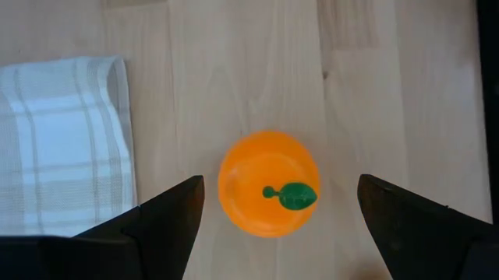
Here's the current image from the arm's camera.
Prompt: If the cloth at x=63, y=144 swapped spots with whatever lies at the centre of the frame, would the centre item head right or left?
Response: left

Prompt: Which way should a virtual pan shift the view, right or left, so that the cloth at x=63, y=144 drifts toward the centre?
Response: left

